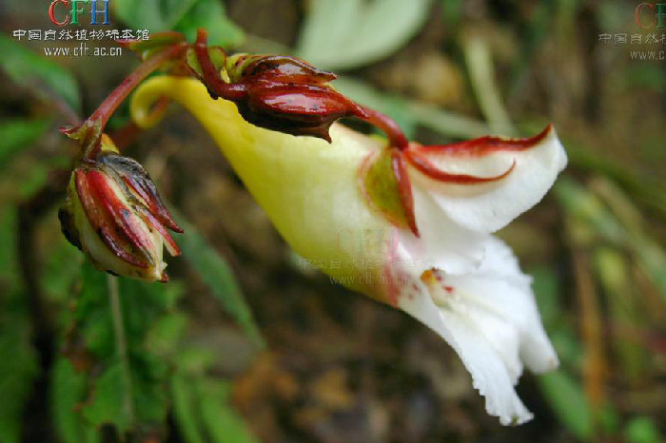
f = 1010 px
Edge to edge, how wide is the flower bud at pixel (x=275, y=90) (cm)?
0.6 cm
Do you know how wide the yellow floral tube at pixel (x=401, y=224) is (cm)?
1.7 cm
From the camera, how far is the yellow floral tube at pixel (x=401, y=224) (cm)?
8.8 cm
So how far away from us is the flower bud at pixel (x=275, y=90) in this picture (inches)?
3.1 in
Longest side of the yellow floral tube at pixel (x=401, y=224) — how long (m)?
0.043 m
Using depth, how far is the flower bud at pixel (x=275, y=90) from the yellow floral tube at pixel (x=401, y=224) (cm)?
1.7 cm
